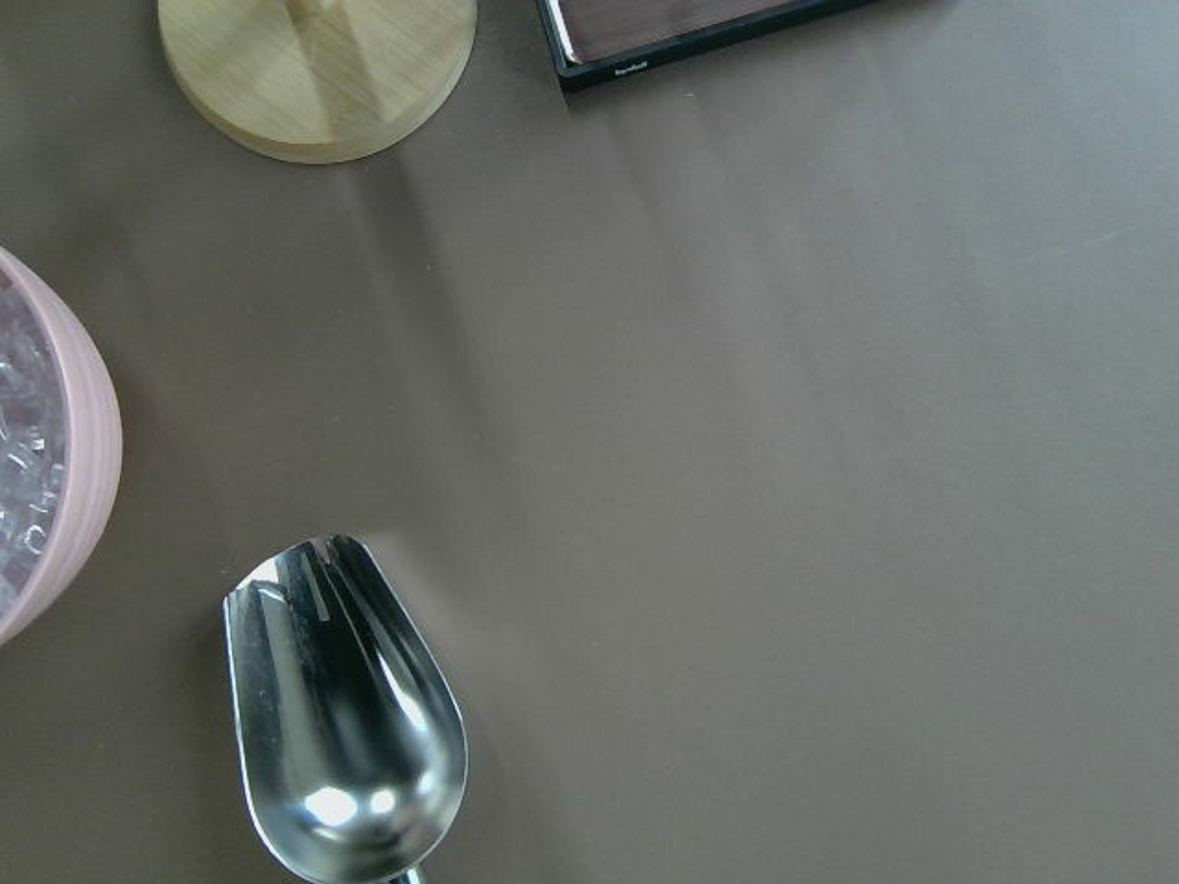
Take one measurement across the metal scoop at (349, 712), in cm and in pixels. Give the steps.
True size ≈ 9.6 cm
Edges: (235, 729), (454, 698)
Size in the image = sqrt((454 - 235)^2 + (729 - 698)^2) = 221 px
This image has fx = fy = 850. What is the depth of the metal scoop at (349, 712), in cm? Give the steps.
Distance from the camera = focal length * true size / size in the image = 850 * 9.6 / 221 = 36.9 cm
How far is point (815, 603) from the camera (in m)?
0.393
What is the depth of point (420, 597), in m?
0.397
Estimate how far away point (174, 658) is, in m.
0.397
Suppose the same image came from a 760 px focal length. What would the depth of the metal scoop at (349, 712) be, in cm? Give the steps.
Distance from the camera = focal length * true size / size in the image = 760 * 9.6 / 221 = 33.0 cm
